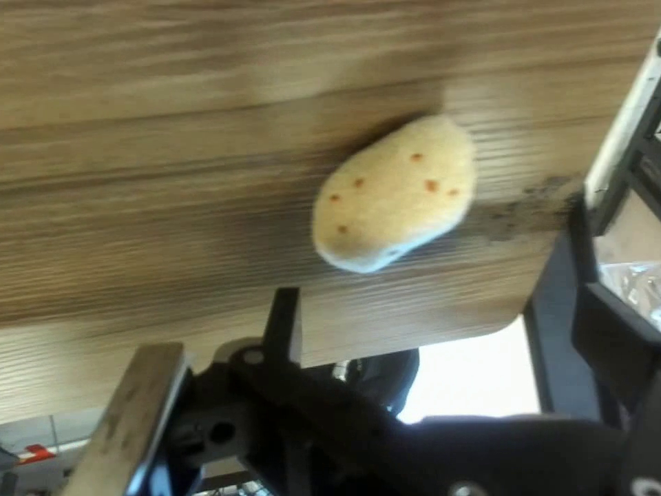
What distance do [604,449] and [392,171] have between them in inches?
3.81

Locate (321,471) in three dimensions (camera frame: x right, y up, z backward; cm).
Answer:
(-0.2, -4.1, -9.3)

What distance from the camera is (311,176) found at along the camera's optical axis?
0.561ft

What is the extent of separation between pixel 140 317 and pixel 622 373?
0.577ft

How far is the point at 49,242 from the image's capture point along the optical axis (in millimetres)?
174

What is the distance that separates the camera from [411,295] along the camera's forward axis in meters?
0.236

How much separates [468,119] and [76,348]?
185 mm

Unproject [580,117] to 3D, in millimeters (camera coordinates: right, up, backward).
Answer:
(87, 45, -171)

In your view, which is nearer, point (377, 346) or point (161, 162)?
point (161, 162)

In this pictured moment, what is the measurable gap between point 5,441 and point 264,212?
75.26 inches

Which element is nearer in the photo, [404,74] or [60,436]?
[404,74]

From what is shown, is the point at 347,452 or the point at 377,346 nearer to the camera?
the point at 347,452

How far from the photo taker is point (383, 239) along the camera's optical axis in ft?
0.536

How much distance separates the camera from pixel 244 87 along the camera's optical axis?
5.62 inches

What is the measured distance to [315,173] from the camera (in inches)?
6.71

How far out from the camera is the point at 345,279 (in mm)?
217

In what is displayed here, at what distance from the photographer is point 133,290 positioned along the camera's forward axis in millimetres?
199

